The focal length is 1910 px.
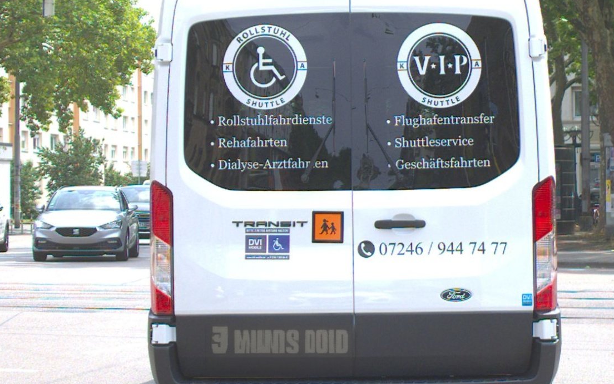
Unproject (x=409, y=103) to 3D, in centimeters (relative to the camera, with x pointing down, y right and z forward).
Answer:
(-40, 47, 873)

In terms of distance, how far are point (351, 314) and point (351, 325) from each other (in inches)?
2.1

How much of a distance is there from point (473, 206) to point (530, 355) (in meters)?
0.72

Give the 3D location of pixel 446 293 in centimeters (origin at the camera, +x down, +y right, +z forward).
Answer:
(45, 63, 853)

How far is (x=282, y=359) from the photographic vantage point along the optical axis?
8.67 meters

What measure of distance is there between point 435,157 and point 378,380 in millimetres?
1033

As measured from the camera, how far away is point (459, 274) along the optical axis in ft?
28.1

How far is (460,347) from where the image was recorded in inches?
338

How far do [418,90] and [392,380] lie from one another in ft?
4.28

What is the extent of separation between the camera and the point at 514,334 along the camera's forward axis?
336 inches

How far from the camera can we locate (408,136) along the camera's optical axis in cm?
861

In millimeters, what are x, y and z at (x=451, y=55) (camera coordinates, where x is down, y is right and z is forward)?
(-623, 666, 8774)

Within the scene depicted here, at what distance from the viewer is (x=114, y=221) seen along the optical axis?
35751 mm

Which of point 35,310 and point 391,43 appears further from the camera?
point 35,310

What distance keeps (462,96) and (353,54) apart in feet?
1.75

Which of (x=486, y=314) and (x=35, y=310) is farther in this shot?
(x=35, y=310)

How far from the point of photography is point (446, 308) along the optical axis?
8.56 m

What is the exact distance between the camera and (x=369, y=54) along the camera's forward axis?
8.68m

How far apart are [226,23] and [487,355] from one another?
6.26 ft

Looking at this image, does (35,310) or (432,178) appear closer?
(432,178)

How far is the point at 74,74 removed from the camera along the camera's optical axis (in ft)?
262
